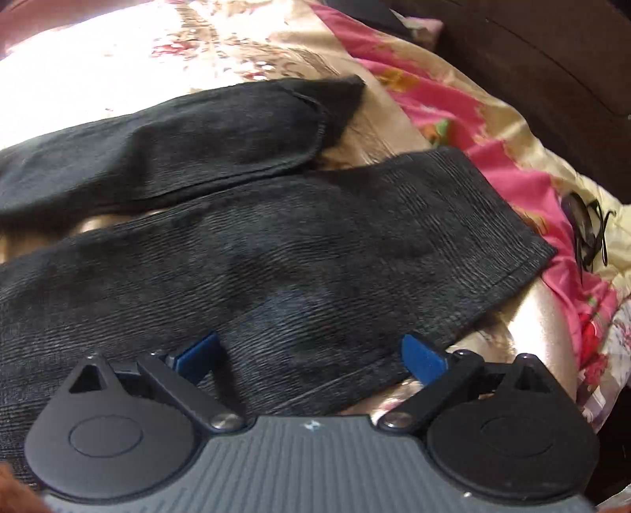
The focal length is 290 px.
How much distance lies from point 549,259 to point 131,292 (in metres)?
0.28

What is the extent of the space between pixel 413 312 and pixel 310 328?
5.8cm

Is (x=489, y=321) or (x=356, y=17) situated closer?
(x=489, y=321)

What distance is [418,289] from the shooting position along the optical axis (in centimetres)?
16.3

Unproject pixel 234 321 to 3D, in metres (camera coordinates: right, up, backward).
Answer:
(-0.040, -0.029, -0.148)

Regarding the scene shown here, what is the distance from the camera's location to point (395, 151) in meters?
0.25

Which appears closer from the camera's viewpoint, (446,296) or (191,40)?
(446,296)

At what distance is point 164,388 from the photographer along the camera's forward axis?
0.214 ft

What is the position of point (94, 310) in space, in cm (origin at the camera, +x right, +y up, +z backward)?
(-13.1, -2.8, -14.1)

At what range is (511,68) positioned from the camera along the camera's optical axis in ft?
1.10

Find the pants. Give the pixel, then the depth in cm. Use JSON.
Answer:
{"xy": [276, 257], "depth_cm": 16.8}

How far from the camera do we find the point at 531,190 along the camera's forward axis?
0.21m

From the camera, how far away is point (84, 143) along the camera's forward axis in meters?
0.20

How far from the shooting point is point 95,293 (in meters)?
0.15

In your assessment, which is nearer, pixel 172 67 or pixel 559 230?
pixel 559 230

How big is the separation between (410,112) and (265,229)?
222mm

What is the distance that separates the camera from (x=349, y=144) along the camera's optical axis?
247 mm

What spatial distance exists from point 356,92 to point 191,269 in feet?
0.80
